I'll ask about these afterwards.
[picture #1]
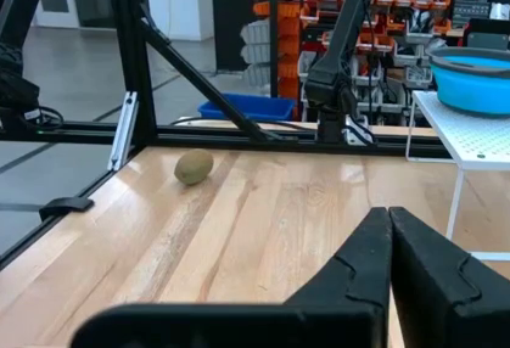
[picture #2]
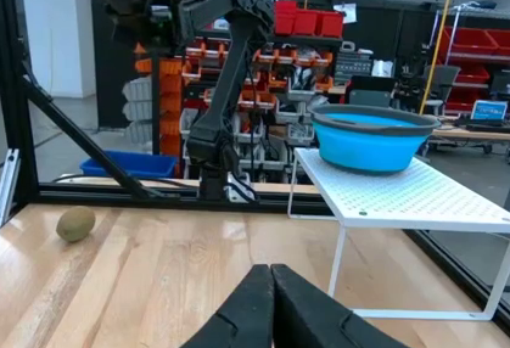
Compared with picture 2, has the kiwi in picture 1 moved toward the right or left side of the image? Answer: right
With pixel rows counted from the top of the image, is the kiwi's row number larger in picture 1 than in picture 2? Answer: no
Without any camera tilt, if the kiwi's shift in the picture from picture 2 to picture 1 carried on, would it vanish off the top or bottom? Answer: top
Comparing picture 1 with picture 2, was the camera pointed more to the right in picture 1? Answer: no
